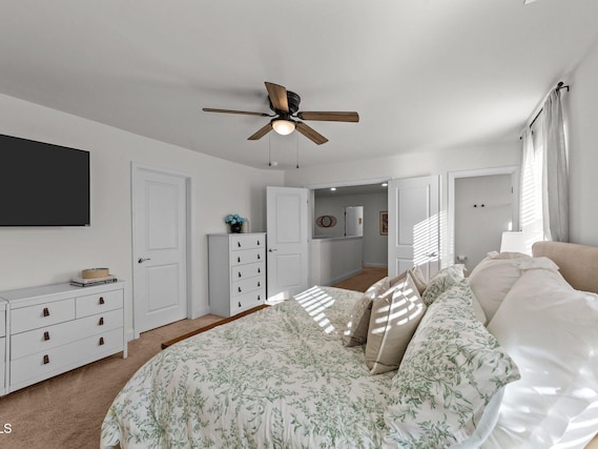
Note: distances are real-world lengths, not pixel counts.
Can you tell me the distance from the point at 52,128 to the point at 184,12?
7.11ft

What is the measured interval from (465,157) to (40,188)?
483 centimetres

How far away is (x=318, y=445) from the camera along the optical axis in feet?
2.96

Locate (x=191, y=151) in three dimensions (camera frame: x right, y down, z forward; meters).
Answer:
(-1.54, -1.05, 3.88)

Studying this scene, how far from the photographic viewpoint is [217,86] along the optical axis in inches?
81.3

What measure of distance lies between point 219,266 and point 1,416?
2.34 meters

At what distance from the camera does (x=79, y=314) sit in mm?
2470

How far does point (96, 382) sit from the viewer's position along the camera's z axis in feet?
7.78

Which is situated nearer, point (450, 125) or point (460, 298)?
point (460, 298)

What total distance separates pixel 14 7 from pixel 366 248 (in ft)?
25.2

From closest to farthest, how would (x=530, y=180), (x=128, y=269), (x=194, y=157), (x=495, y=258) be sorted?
(x=495, y=258) → (x=530, y=180) → (x=128, y=269) → (x=194, y=157)

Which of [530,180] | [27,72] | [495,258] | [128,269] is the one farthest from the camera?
[128,269]

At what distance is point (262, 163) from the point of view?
14.9 ft

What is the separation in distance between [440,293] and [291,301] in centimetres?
126

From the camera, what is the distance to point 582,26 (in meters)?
1.34

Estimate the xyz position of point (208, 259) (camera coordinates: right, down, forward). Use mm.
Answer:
(-1385, 539, 4147)

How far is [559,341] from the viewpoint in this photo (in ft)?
2.49

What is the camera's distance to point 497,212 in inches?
175

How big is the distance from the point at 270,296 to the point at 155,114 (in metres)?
3.18

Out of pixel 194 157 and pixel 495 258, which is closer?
pixel 495 258

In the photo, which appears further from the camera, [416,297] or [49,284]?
[49,284]

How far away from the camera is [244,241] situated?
4138mm

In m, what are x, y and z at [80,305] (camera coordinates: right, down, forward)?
(-1.96, 0.73, 2.48)
